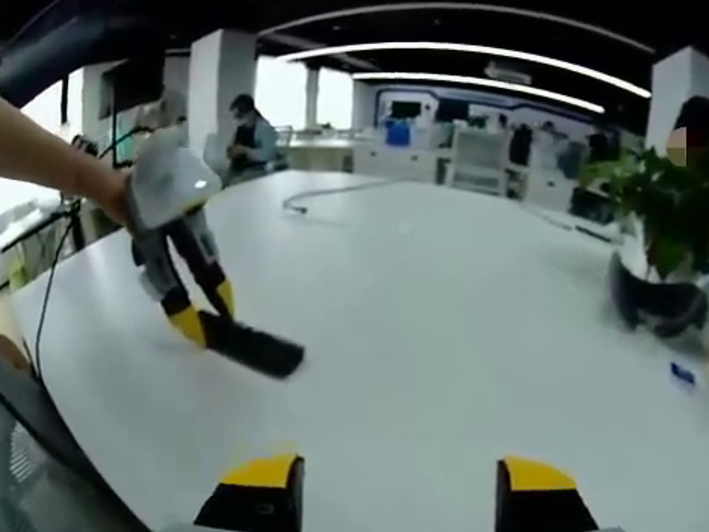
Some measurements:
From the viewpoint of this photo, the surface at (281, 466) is 9 cm away.
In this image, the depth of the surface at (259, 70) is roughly 411 cm.
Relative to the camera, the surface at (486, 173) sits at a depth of 233 cm.
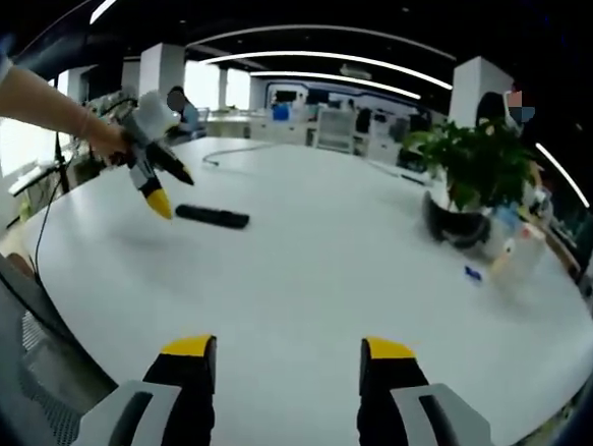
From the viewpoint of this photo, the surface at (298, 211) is 43 cm away.
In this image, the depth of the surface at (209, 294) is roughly 23 cm.
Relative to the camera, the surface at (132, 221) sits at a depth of 34 cm.
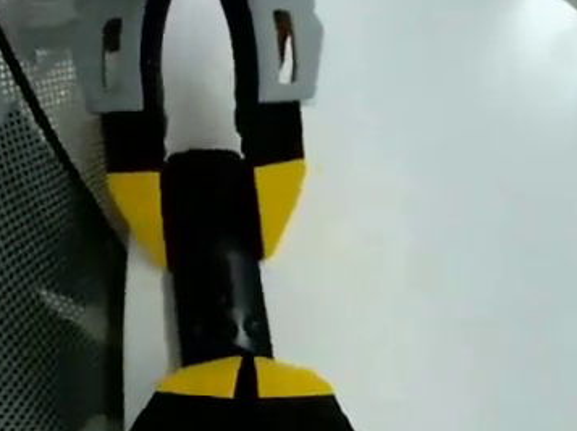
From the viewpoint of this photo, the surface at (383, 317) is 16 cm away.
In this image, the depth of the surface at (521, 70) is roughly 30 cm.
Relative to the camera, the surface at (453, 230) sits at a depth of 19 cm.
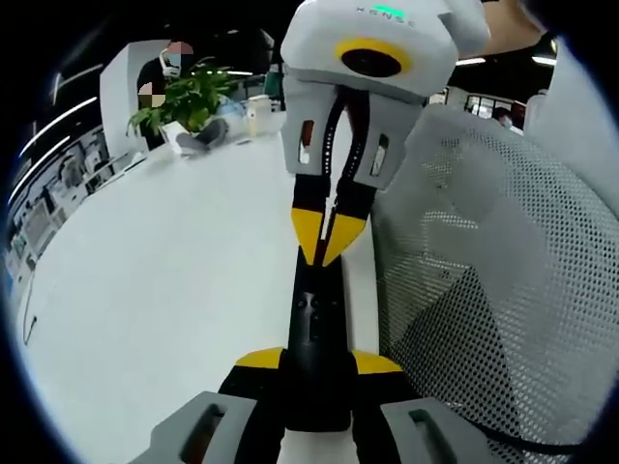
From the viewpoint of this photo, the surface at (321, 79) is 8 cm away.
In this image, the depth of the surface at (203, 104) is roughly 43 cm.
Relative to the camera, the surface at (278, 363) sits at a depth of 9 cm.
